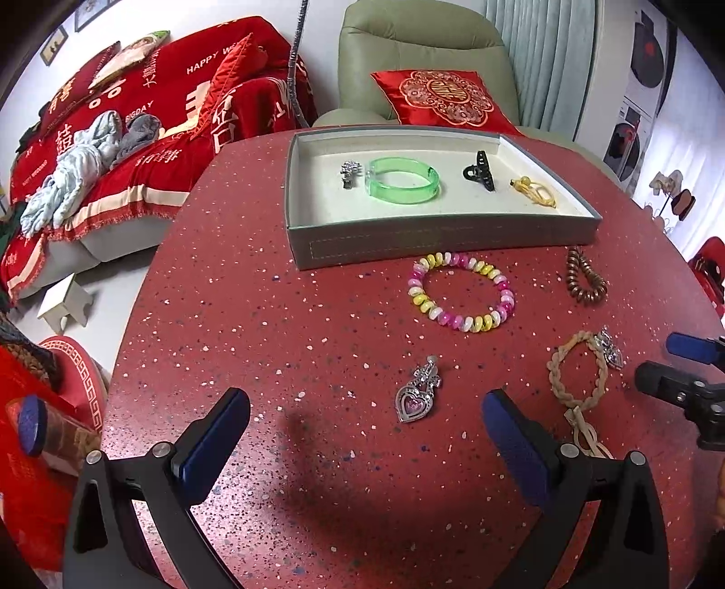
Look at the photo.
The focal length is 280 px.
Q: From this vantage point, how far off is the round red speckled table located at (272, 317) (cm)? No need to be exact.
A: 17 cm
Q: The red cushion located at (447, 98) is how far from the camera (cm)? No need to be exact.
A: 64 cm
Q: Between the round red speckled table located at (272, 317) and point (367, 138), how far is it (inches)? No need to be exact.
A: 10 in
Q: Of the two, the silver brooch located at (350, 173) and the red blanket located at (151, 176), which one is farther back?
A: the red blanket
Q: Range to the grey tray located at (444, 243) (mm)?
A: 189 mm
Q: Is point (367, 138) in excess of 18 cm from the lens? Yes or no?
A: yes
